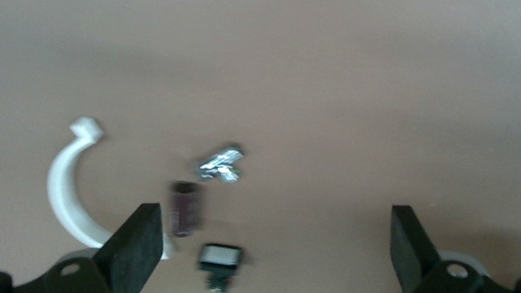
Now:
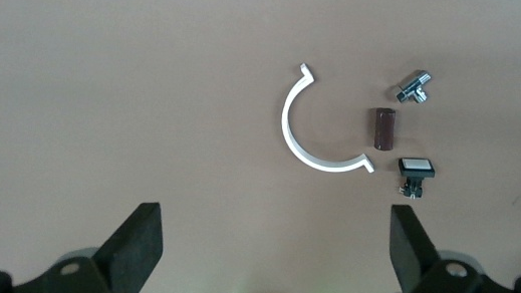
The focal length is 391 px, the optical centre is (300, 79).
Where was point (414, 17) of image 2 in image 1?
[226, 76]
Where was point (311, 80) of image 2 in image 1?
[91, 140]
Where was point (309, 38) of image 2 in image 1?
[96, 86]
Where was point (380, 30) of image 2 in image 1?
[185, 87]
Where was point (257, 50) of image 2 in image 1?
[32, 93]
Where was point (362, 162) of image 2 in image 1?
hidden
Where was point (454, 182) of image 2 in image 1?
[272, 277]
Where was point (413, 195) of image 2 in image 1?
[218, 289]
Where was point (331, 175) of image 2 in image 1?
hidden
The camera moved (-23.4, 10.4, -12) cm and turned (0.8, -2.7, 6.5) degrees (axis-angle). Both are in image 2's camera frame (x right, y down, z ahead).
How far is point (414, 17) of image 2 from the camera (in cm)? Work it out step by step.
Same point in image 1: (226, 76)
Lens distortion: small
With the camera's turn undone = (226, 76) rotated by (-0.8, 2.7, -6.5) degrees = (245, 89)
Parallax in x = 245 - 414 = -169 px
Pixels from centre = 245 - 300 = -55 px
Depth = (focal length · move right - pixels from centre · move ahead) / parallax = (391 · (-23.4) - (-55) · (-12)) / (-169) = (-9149.4 - 660) / (-169) = -9809.4 / (-169) = 58.0 cm
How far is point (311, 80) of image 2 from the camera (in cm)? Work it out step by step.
Same point in image 1: (91, 140)
Lens distortion: small
With the camera's turn undone = (91, 140) rotated by (-0.8, 2.7, -6.5) degrees = (122, 166)
Parallax in x = 122 - 311 = -189 px
Pixels from centre = 122 - 300 = -178 px
Depth = (focal length · move right - pixels from centre · move ahead) / parallax = (391 · (-23.4) - (-178) · (-12)) / (-189) = (-9149.4 - 2136) / (-189) = -11285.4 / (-189) = 59.7 cm
